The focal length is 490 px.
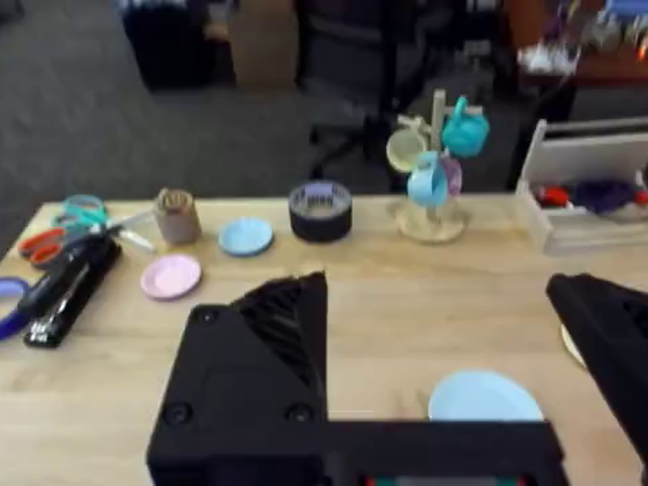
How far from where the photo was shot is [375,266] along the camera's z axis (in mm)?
678

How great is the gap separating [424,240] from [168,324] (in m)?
0.368

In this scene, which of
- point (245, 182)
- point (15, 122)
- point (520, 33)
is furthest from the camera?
point (15, 122)

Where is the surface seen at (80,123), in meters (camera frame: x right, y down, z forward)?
(-1.501, -0.736, 3.049)

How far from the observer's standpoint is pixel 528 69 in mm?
1412

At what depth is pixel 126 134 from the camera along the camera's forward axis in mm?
2925

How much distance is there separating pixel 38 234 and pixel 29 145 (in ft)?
8.379

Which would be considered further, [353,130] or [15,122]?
[15,122]

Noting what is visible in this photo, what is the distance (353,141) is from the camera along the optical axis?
8.058ft

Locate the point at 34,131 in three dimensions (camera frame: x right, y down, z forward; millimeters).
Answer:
(-1754, -675, 2998)

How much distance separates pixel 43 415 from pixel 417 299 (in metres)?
0.448

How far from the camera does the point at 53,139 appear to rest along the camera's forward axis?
9.549 feet

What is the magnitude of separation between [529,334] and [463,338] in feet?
0.257

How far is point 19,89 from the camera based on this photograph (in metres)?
3.500

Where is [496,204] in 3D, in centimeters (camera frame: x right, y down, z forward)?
(27.1, -6.0, 77.2)

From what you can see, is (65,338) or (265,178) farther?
(265,178)

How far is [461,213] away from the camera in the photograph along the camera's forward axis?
2.461 feet

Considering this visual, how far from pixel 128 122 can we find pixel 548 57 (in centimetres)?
244.9

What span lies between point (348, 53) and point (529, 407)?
5.771 feet

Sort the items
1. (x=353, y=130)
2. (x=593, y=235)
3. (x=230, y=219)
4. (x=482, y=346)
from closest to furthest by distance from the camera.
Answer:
(x=482, y=346) < (x=593, y=235) < (x=230, y=219) < (x=353, y=130)

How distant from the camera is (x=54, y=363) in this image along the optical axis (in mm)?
579

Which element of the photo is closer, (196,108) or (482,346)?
(482,346)

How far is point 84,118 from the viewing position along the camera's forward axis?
3.112 metres
